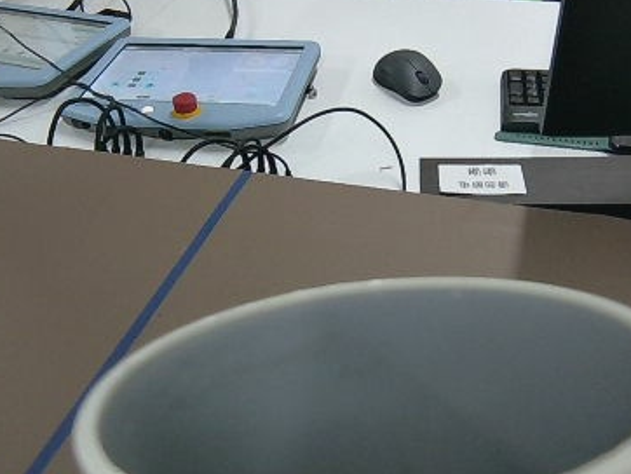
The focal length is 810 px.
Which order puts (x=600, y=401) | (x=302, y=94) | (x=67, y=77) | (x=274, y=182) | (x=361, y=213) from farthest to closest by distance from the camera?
(x=67, y=77), (x=302, y=94), (x=274, y=182), (x=361, y=213), (x=600, y=401)

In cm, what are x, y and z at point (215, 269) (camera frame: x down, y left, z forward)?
(2.5, 7.8, 63.2)

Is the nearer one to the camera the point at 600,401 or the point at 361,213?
the point at 600,401

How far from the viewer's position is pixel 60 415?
0.528m

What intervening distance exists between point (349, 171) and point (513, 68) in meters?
0.298

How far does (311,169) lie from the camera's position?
91.9 centimetres

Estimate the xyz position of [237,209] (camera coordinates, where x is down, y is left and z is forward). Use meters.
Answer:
(-0.023, 0.066, 0.692)

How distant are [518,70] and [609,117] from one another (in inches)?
15.20

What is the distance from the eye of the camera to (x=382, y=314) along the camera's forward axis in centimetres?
15.3

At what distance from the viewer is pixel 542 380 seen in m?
0.149

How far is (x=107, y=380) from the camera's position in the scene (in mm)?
139

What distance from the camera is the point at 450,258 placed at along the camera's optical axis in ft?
2.030

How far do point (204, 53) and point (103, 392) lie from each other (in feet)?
3.340

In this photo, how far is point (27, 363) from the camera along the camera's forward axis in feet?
1.858

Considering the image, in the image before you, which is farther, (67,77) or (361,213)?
(67,77)

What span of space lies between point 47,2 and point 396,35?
0.599m

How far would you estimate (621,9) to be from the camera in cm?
60.5

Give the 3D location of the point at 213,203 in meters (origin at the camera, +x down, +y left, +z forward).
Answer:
(-0.030, 0.088, 0.701)

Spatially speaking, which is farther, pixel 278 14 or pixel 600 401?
pixel 278 14

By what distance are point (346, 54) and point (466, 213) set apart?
542 millimetres

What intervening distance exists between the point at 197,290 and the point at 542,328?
19.06 inches

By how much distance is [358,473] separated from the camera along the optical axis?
0.161 m

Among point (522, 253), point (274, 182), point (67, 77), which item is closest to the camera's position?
point (522, 253)
